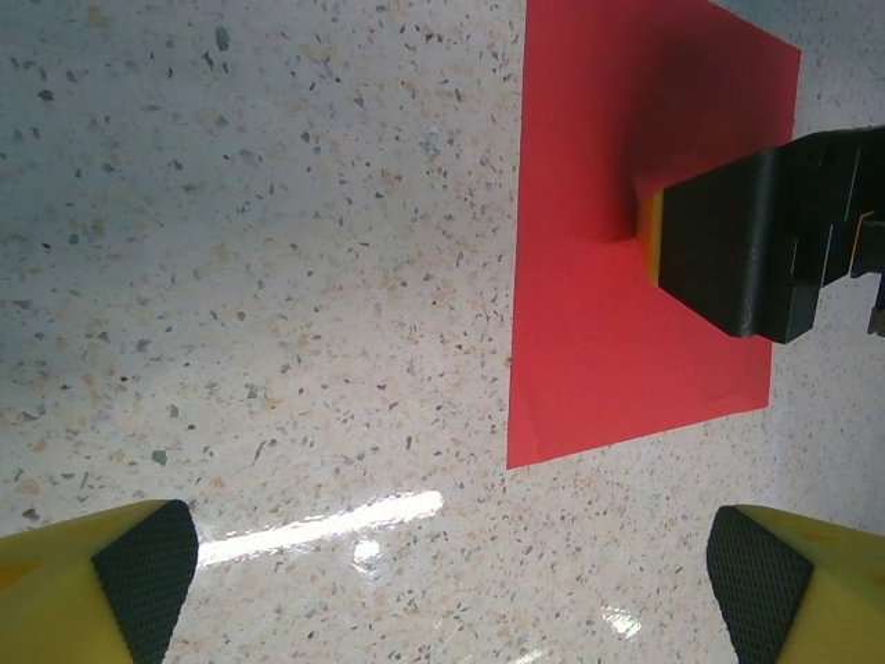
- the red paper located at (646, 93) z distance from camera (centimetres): 22
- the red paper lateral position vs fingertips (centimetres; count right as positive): +8
